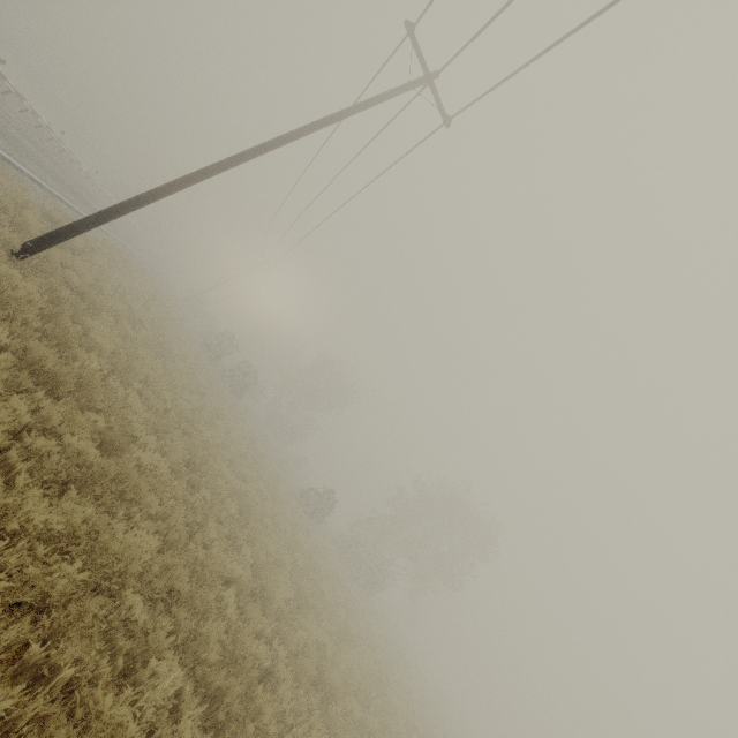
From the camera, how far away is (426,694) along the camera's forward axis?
980 inches

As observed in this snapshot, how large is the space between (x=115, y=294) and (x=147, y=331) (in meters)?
2.09

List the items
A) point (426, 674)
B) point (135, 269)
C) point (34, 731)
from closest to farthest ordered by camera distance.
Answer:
point (34, 731) < point (135, 269) < point (426, 674)

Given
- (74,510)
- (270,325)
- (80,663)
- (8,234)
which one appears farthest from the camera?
(270,325)

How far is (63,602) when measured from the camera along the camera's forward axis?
3.84 m

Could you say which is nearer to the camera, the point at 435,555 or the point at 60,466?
the point at 60,466

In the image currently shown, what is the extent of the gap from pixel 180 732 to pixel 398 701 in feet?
48.7

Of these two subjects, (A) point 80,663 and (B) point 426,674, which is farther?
(B) point 426,674

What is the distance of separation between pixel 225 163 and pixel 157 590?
30.4 feet

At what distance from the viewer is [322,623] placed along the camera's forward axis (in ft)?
41.1

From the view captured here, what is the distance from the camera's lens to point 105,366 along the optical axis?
358 inches

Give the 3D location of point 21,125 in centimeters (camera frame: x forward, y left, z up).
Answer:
(1881, 1772, 1243)

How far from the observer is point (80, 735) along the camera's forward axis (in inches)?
134

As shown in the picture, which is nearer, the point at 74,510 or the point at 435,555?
the point at 74,510

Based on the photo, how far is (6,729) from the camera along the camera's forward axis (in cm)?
278

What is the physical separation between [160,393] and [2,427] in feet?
27.4

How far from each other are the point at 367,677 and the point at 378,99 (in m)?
19.0

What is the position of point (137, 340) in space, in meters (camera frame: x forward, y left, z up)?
(12.87, 8.06, 0.99)

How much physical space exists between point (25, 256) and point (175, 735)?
9.39 metres
